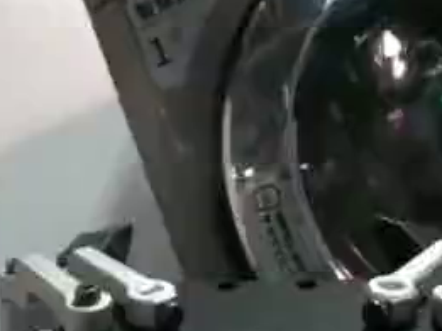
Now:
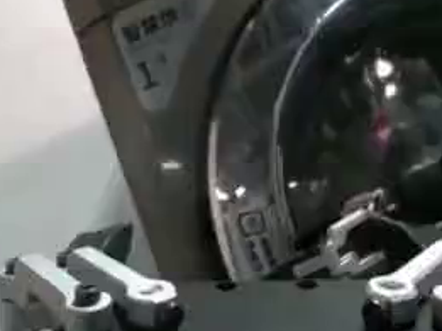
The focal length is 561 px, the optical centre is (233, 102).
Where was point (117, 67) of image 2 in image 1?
[131, 44]
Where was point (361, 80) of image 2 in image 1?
[372, 60]
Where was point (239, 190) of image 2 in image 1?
[250, 170]
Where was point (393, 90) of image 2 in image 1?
[405, 70]
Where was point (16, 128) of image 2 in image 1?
[25, 110]
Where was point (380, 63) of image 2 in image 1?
[389, 42]
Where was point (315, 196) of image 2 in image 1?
[330, 173]
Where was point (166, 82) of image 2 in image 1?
[180, 59]
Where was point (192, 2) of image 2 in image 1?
out of view
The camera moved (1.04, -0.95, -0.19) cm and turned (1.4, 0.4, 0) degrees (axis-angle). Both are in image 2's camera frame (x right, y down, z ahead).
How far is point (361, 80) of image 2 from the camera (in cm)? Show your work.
In image 1: (372, 60)
Lens distortion: small
Without the rotation = (372, 60) rotated by (-1.4, -0.4, 0) degrees = (368, 74)
Shift in x = 368 − 361 = 7 px, too small to triangulate
Depth ≈ 61.3 cm
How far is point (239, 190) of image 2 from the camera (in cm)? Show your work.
In image 1: (250, 170)
Lens distortion: small
Without the rotation = (250, 170) rotated by (-1.4, -0.4, 0) degrees = (246, 184)
Shift in x = 246 − 239 = 7 px, too small to triangulate
Depth ≈ 55.8 cm
